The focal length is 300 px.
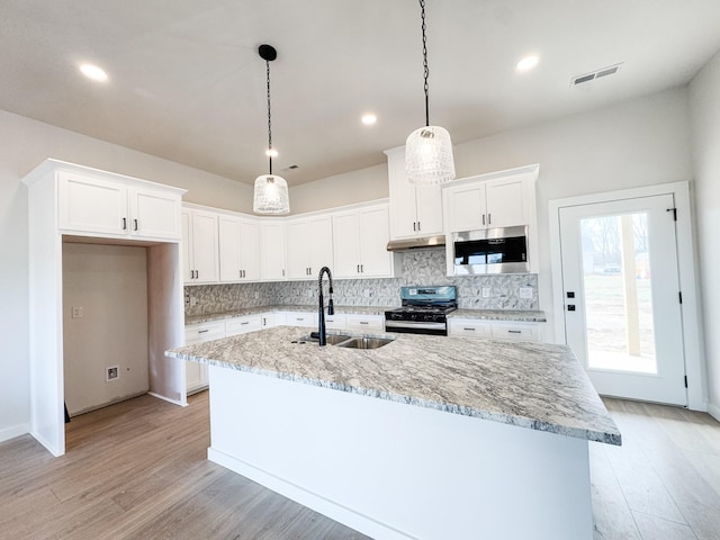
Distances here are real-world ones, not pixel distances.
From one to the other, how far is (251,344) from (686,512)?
110 inches

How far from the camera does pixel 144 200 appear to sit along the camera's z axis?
311 centimetres

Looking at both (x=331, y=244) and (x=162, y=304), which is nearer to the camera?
(x=162, y=304)

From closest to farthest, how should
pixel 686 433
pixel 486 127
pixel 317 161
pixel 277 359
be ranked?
pixel 277 359 → pixel 686 433 → pixel 486 127 → pixel 317 161

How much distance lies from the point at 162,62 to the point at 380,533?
11.1 ft

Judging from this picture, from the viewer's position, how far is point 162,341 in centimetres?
362

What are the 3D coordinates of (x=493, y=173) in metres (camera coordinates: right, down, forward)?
(1.43, -1.03, 3.28)

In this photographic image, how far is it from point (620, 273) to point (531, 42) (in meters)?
2.38

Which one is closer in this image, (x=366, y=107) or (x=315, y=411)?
(x=315, y=411)

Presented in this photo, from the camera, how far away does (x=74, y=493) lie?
80.3 inches

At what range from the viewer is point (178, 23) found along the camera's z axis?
1924mm

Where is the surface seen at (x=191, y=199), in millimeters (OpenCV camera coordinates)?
(-2388, -998, 4328)

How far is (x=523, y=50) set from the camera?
2.26 metres

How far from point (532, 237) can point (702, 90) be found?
5.78ft

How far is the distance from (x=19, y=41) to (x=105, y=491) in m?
3.03

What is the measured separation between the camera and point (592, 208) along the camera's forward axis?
3.22m

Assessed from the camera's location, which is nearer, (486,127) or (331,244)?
(486,127)

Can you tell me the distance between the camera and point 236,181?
4992 mm

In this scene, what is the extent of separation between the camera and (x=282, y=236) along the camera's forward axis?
194 inches

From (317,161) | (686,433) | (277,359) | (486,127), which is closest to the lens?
(277,359)

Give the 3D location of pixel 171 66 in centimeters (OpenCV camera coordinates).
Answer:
(-143, -154, 231)

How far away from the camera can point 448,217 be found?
3.54 meters

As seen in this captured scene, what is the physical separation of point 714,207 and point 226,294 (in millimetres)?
5473
